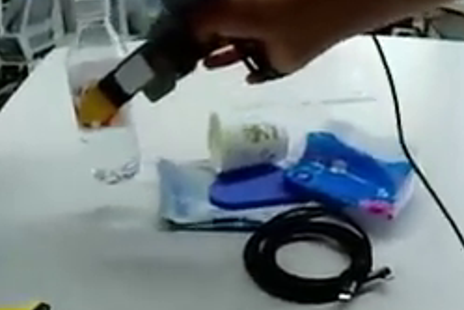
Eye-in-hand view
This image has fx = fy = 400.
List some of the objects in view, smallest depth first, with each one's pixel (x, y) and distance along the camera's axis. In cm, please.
- coiled black cable: [338, 230]; 36.9 cm
- dark blue object: [334, 172]; 42.3 cm
- white paper cup: [233, 146]; 43.5 cm
- dark blue object: [261, 185]; 43.7 cm

